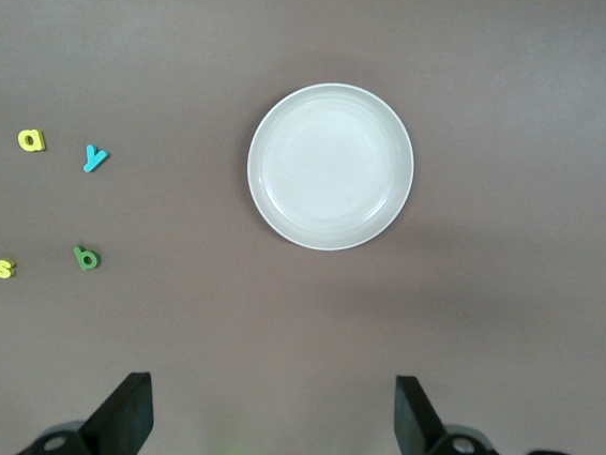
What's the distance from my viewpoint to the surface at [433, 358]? About 0.592 m from the camera.
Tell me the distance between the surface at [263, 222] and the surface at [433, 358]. 0.313 m
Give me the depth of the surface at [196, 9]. Its depth is about 0.465 m.
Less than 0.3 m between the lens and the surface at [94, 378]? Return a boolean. false
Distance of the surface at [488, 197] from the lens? Around 0.532 m.
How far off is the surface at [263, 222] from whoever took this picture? I'd estimate 0.533 m.
